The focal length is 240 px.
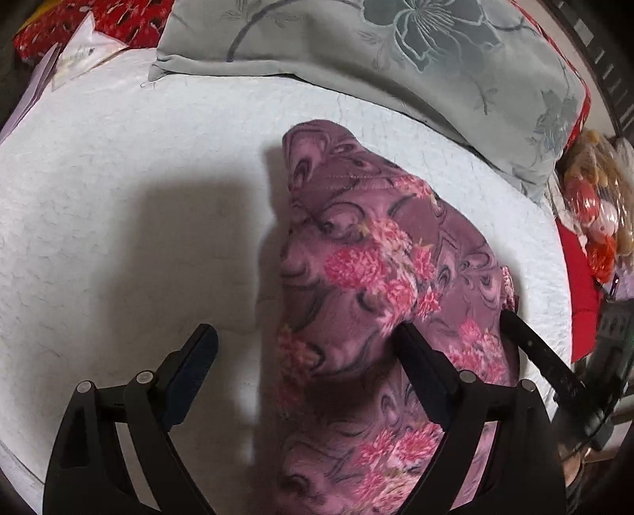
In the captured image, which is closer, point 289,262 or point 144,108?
point 289,262

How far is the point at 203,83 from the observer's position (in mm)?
162

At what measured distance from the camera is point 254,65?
159mm

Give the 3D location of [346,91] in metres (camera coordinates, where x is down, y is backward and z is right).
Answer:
(-0.155, -0.185, 0.036)

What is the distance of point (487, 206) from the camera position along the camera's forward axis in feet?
0.653

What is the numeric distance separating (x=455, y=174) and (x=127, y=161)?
284mm

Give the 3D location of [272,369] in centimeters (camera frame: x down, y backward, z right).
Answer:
(5.7, -11.5, -1.8)

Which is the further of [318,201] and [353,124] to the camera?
[353,124]

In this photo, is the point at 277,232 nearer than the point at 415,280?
No

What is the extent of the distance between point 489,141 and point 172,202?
1.000ft

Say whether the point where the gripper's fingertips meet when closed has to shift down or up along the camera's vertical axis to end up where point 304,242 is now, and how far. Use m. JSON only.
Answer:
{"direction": "up", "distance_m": 0.041}

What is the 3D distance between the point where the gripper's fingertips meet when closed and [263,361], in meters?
0.032

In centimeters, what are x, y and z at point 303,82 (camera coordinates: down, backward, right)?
(-16.6, -18.6, -0.4)

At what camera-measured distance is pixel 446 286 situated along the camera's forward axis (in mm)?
112

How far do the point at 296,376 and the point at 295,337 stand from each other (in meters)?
0.016

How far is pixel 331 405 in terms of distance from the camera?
80 millimetres

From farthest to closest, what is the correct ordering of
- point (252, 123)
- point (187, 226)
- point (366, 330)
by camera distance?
point (252, 123) → point (187, 226) → point (366, 330)

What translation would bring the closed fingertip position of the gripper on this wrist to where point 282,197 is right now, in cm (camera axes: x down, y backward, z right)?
(-7.3, -1.5, -1.5)

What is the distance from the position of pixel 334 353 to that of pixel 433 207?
0.083m

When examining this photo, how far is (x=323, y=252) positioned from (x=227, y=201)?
79 mm

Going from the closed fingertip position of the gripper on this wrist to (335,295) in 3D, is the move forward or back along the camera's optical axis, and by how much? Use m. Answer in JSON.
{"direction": "back", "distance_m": 0.045}

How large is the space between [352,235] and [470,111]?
214 mm

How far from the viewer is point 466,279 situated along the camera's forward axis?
12.1cm

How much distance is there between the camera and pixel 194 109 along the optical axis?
0.493ft

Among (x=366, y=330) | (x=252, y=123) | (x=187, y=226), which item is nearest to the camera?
(x=366, y=330)

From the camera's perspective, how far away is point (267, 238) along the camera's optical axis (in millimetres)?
135

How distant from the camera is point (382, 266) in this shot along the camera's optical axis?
0.089 meters
